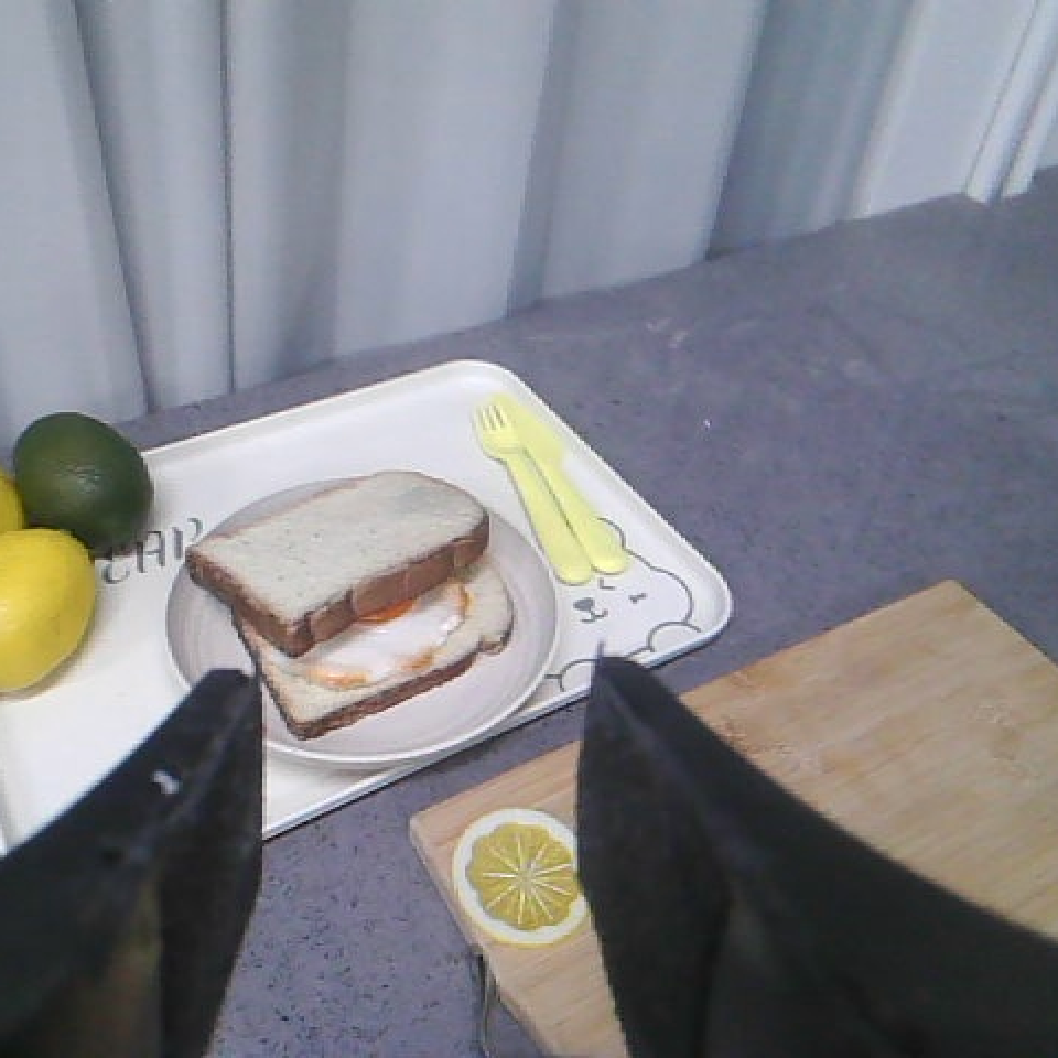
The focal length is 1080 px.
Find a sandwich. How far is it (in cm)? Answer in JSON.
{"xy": [364, 594], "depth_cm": 49.7}
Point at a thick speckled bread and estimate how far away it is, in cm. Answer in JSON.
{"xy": [371, 541], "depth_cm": 52.9}
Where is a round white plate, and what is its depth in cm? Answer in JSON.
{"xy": [444, 717], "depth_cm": 51.1}
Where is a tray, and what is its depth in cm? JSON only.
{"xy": [42, 743], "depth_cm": 50.0}
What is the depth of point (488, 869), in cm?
44.1
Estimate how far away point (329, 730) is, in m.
0.497
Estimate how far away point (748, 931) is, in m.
0.074
